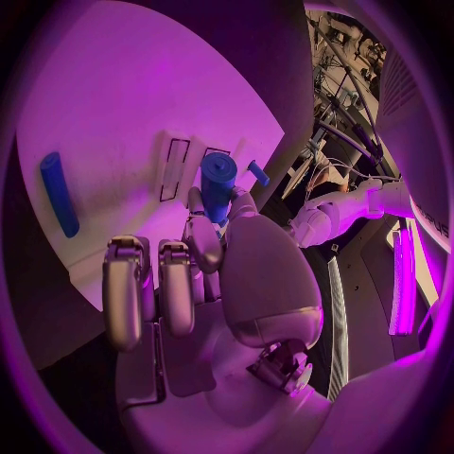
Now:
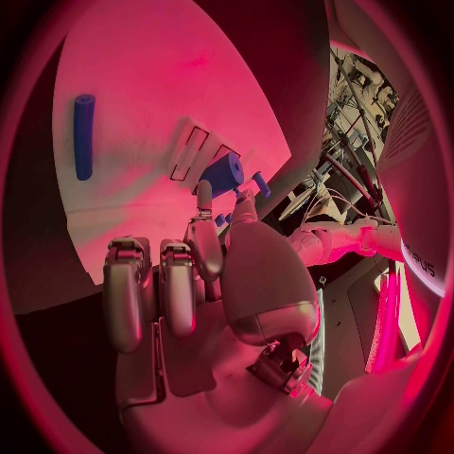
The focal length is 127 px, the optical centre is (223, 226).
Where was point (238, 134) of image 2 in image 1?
[224, 130]
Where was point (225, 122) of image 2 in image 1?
[206, 122]
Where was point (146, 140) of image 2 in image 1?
[124, 172]
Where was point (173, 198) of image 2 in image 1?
[169, 216]
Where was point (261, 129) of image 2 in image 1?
[248, 116]
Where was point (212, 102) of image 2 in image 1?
[186, 106]
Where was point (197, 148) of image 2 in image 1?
[181, 161]
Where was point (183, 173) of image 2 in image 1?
[172, 190]
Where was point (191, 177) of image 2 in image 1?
[181, 191]
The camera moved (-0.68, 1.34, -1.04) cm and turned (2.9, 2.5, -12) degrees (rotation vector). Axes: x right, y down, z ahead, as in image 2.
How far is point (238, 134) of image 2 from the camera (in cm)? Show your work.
In image 1: (224, 130)
Lens distortion: too large to triangulate
Depth by eye ≈ 14.7 cm
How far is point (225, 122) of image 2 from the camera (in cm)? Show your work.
In image 1: (206, 122)
Lens distortion: too large to triangulate
Depth by eye ≈ 12.3 cm
